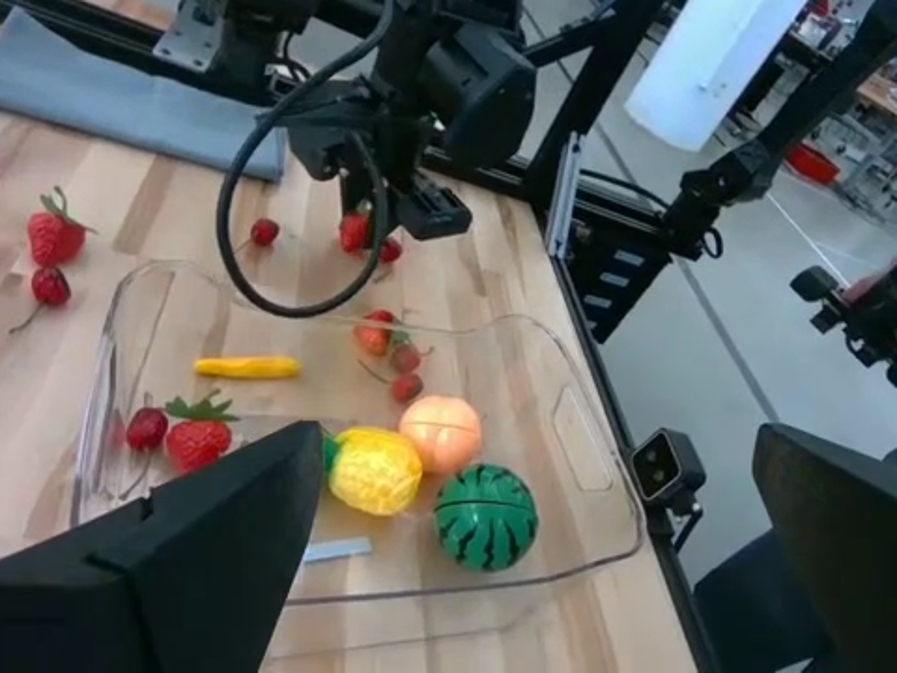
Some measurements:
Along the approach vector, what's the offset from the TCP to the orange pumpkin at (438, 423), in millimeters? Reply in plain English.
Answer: The gripper's remaining advance to be level with the orange pumpkin at (438, 423) is 247 mm.
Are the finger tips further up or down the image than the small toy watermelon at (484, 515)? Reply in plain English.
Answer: In the image, the finger tips appear further up.
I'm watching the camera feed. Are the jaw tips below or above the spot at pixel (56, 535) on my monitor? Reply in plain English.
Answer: In the picture, the jaw tips are above the spot at pixel (56, 535).
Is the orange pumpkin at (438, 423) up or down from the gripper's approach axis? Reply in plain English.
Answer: For pointing at the orange pumpkin at (438, 423), the required vertical shift in the gripper's frame is down.
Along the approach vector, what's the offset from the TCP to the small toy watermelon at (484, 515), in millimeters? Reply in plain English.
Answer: The gripper's remaining advance to be level with the small toy watermelon at (484, 515) is 192 mm.
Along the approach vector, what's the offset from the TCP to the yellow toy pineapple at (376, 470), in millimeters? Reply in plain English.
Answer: The gripper's remaining advance to be level with the yellow toy pineapple at (376, 470) is 205 mm.
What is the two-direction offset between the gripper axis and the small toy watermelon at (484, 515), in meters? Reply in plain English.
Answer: The in-plane displacement from the gripper axis to the small toy watermelon at (484, 515) amounts to 0.012 m left and 0.153 m down.
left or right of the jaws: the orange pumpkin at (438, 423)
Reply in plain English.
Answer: Horizontally, the orange pumpkin at (438, 423) is offset from the gripper to the left.
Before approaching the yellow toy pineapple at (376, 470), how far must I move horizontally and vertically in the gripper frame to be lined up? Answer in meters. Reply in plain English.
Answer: Aligning the claw with the yellow toy pineapple at (376, 470) in the end effector's frame takes 0.074 m left and 0.132 m down.
